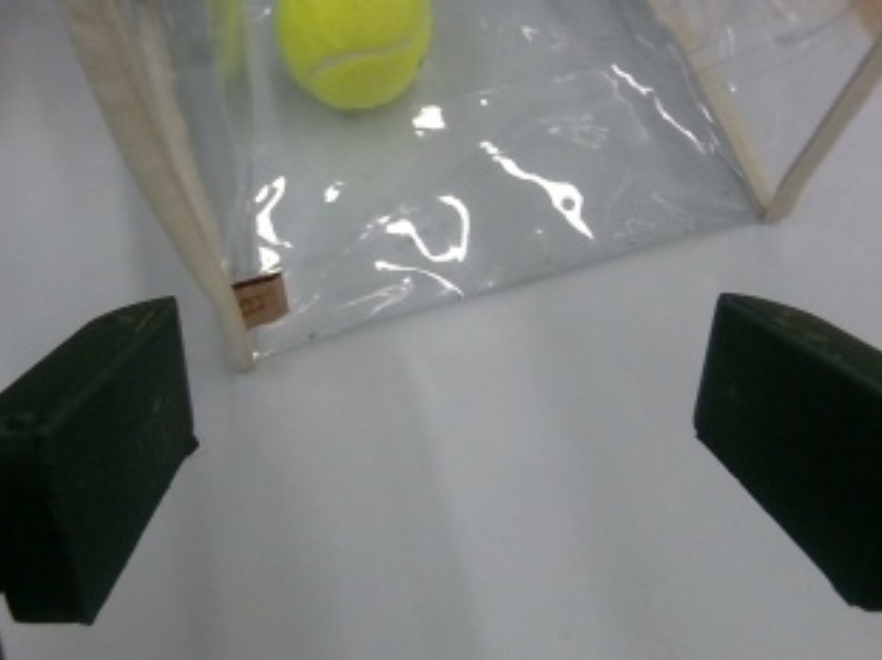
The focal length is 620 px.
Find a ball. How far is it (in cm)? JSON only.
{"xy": [357, 46], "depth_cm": 24.6}
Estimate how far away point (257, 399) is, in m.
0.25
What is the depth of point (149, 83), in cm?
13.0
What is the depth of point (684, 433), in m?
0.24
